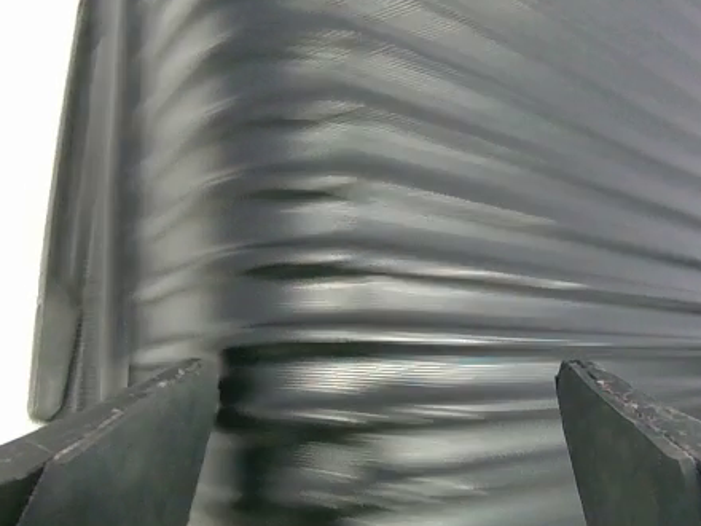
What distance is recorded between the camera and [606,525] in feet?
0.361

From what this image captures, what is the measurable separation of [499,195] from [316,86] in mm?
76

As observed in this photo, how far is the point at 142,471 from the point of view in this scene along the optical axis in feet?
0.365

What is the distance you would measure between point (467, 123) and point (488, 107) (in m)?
0.015

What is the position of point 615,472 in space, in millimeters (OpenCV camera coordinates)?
(47, 38, 105)

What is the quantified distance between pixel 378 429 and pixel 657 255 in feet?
0.591

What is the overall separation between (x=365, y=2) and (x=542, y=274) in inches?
4.40

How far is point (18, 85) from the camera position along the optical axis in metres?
0.334

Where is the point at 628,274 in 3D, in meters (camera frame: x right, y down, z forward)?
(0.120, 0.005, 0.260)

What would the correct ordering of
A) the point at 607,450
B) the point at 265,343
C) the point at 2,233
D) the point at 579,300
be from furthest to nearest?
1. the point at 2,233
2. the point at 579,300
3. the point at 265,343
4. the point at 607,450

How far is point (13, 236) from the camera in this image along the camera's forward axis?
316 mm

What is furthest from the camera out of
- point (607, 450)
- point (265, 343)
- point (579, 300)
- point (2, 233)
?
point (2, 233)

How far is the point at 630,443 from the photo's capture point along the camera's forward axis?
9.8 cm

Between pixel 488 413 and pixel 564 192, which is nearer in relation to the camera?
pixel 488 413

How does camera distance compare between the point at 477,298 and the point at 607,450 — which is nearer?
the point at 607,450

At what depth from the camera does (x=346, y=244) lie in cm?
17.9

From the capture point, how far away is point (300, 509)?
0.161m

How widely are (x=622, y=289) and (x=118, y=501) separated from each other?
218 mm

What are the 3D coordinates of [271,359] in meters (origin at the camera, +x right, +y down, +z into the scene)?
(-0.021, 0.026, 0.168)

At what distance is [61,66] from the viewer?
1.148 ft

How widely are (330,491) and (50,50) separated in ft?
0.970

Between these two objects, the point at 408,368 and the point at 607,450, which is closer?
the point at 607,450

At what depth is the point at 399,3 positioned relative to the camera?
21.3cm
